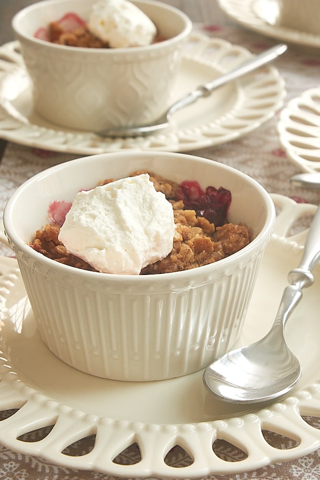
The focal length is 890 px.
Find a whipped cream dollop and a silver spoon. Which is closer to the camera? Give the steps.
Whipped cream dollop: pixel (120, 225), depth: about 30.7 cm
Silver spoon: pixel (195, 95), depth: about 51.2 cm
Compare the depths: 30.7 < 51.2
Answer: whipped cream dollop
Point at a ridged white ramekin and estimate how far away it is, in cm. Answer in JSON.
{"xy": [138, 302], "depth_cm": 29.1}
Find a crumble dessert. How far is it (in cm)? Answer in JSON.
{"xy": [189, 228], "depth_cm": 33.3}
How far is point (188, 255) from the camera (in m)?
0.319
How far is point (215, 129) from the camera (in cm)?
47.6
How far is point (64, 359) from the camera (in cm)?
32.1
